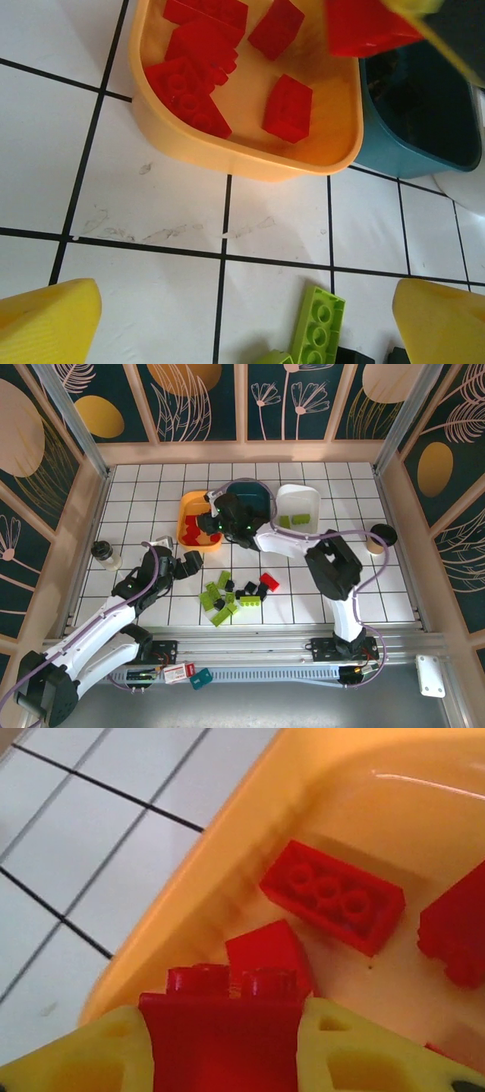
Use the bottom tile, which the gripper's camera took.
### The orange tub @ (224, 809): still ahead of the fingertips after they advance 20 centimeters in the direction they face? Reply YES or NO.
NO

